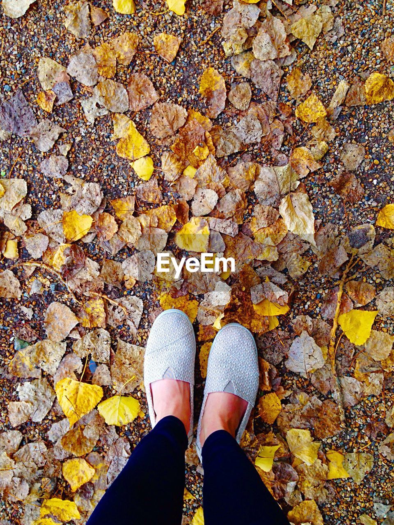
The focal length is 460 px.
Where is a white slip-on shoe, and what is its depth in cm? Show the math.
Location: (232, 371)
Endpoints: (202, 460), (237, 322)
Apparent size = √((237 − 202)² + (460 − 322)²) = 142 px
Physical size ≈ 24.7 cm
Depth = focal length × physical size ÷ apparent size = 460 × 24.7 ÷ 142 = 80.0 cm
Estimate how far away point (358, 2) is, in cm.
77.5
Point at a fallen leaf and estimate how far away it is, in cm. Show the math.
Location: (127, 367)
Endpoints: (126, 393), (129, 343)
Apparent size = √((129 − 126)² + (393 − 343)²) = 50 px
Physical size ≈ 9.0 cm
Depth = focal length × physical size ÷ apparent size = 460 × 9.0 ÷ 50 = 82.8 cm
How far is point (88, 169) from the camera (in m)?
0.813
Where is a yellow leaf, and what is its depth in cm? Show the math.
Location: (298, 215)
Endpoints: (289, 193), (313, 245)
Apparent size = √((313 − 289)² + (245 − 193)²) = 57 px
Physical size ≈ 9.8 cm
Depth = focal length × physical size ÷ apparent size = 460 × 9.8 ÷ 57 = 79.1 cm
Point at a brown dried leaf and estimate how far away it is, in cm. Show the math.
Location: (140, 92)
Endpoints: (138, 73), (143, 108)
Apparent size = √((143 − 138)² + (108 − 73)²) = 35 px
Physical size ≈ 6.2 cm
Depth = focal length × physical size ÷ apparent size = 460 × 6.2 ÷ 35 = 81.5 cm
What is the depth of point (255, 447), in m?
0.806
